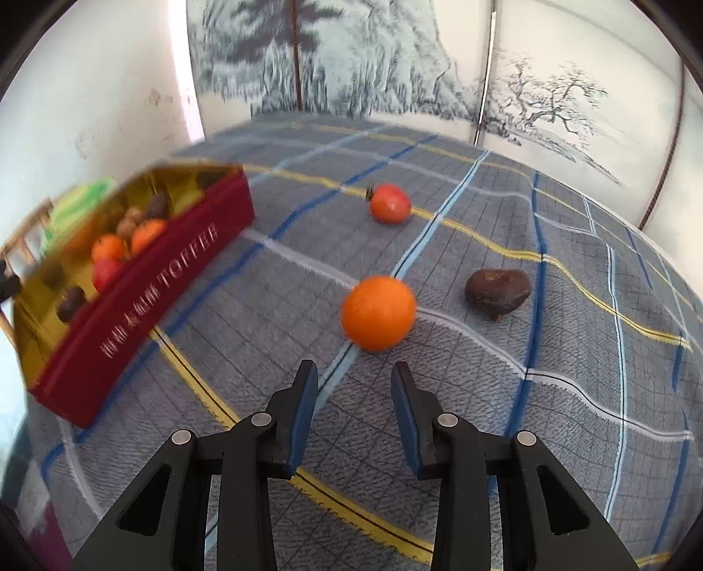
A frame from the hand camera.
Compare the depth of the orange fruit seen at (379, 308) and the dark brown fruit seen at (496, 292). Which is farther?
The dark brown fruit
the orange fruit seen at (379, 308), width
38 mm
Based on this photo, what's the distance between the red fruit seen at (389, 205) and the orange fruit seen at (379, 308)?
117 mm
